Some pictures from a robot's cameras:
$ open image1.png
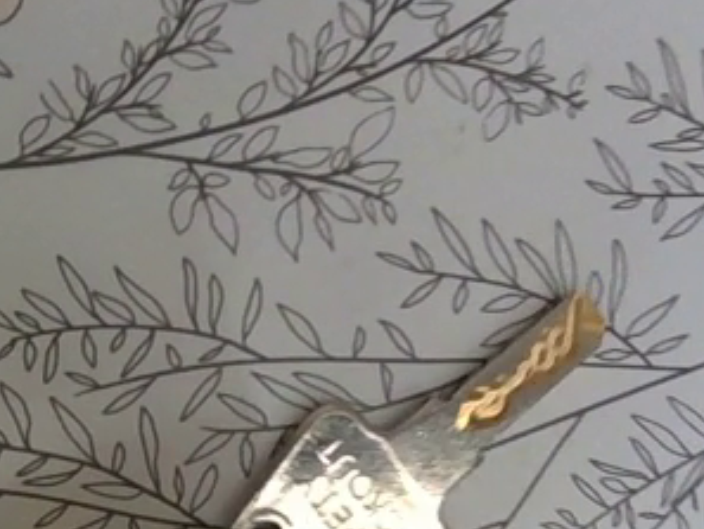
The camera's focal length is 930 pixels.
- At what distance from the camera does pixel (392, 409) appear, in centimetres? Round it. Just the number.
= 11
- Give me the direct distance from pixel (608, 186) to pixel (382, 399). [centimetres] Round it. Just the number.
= 4
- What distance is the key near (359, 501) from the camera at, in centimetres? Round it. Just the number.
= 11
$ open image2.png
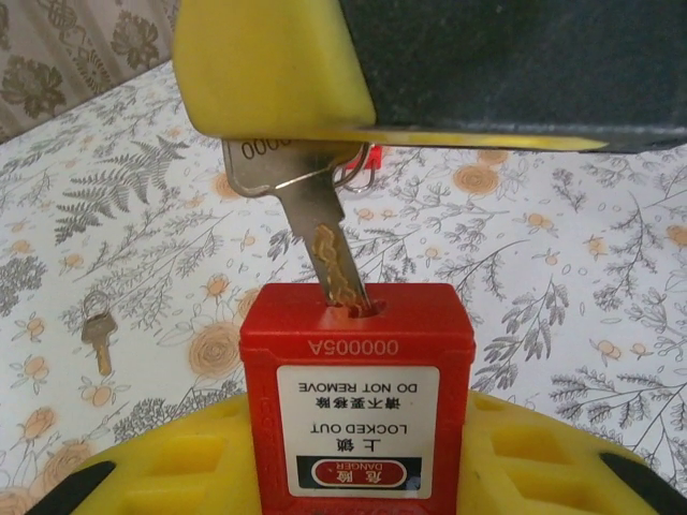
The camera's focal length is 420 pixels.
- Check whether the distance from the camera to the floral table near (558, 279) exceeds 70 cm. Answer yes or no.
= no
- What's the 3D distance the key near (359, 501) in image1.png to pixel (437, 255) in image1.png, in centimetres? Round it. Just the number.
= 3
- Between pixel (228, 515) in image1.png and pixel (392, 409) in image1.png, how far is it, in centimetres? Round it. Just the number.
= 2
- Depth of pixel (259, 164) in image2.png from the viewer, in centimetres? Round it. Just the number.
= 7
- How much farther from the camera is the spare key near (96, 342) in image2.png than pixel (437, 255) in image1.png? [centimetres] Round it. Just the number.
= 18
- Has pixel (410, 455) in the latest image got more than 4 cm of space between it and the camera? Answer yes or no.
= yes
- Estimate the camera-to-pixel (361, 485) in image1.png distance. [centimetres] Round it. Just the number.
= 11
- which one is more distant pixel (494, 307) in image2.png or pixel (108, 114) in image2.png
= pixel (108, 114) in image2.png
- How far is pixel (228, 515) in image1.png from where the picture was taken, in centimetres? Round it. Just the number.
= 10
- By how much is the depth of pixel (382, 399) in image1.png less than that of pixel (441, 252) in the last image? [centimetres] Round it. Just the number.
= 22
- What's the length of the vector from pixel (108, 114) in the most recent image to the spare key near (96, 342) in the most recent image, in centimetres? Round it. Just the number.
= 32
